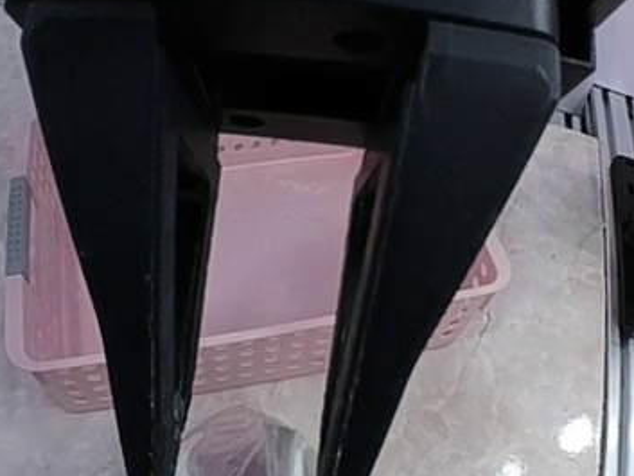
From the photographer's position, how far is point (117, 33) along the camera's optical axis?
0.075 metres

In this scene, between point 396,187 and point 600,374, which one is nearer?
point 396,187

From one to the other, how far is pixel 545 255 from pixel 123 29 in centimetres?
46.9

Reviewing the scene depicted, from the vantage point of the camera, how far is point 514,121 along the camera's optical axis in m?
0.077

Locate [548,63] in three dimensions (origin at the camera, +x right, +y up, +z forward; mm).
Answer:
(30, 22, 76)

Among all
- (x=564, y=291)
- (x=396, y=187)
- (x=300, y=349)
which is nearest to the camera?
(x=396, y=187)

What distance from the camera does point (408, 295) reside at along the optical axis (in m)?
0.084

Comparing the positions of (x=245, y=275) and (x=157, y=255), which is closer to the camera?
(x=157, y=255)

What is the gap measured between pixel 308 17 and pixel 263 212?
41.1 cm

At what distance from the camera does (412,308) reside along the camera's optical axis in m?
0.085

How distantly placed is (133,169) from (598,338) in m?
0.448

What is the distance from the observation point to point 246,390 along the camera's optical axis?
399 millimetres

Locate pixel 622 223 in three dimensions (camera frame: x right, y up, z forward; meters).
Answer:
(0.268, 0.014, 0.514)

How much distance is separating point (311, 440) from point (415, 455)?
2.63 inches

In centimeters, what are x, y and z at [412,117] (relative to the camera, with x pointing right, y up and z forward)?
(1.2, 1.5, 7.7)

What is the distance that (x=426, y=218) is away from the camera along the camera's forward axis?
8.1 cm

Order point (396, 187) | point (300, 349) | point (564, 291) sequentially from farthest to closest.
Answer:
point (564, 291) > point (300, 349) > point (396, 187)

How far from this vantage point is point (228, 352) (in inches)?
13.71

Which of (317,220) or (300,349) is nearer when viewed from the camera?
(300,349)

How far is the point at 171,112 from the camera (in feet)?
0.272

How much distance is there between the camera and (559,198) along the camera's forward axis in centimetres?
53.5

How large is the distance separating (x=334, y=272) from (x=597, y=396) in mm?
213
